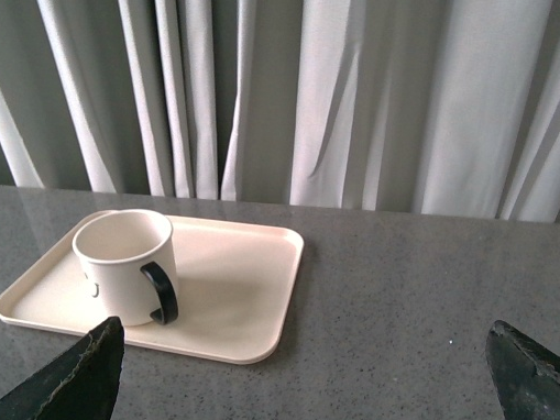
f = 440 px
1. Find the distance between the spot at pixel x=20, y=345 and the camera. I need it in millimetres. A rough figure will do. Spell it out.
Four hundred eight millimetres.
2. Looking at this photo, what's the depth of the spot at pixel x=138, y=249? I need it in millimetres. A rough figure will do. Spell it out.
Four hundred sixty millimetres.
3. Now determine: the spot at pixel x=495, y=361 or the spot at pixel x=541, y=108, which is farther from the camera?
The spot at pixel x=541, y=108.
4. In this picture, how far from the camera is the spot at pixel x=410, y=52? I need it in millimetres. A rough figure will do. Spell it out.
Five hundred twenty-seven millimetres.
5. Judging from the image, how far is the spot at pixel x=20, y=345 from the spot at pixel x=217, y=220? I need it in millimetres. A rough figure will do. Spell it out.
Two hundred seventy-two millimetres.
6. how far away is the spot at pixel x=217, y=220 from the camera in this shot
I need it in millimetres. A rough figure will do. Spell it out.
Five hundred eighty-eight millimetres.
